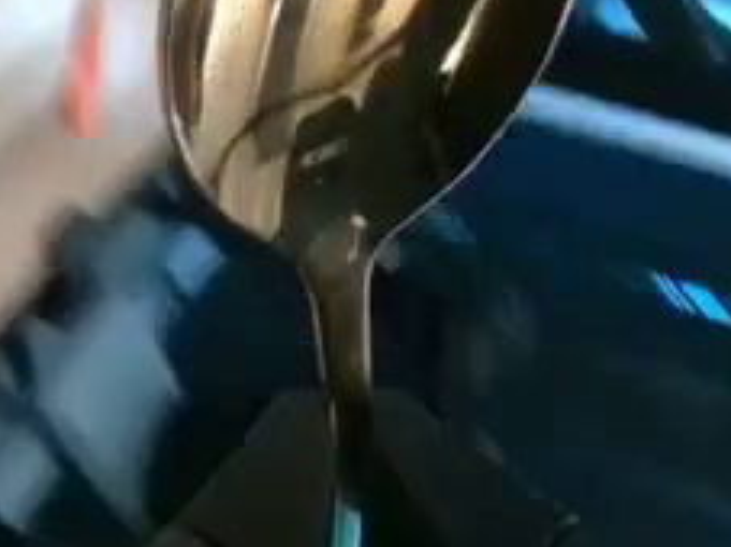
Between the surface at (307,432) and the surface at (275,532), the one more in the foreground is the surface at (275,532).
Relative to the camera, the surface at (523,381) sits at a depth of 79.6 centimeters.
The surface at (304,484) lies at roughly 8.2 centimeters from the camera.
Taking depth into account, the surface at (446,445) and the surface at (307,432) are 1.2 centimeters apart.
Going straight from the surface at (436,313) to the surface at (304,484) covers 71.0 centimeters.
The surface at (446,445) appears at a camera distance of 9.3 centimeters.
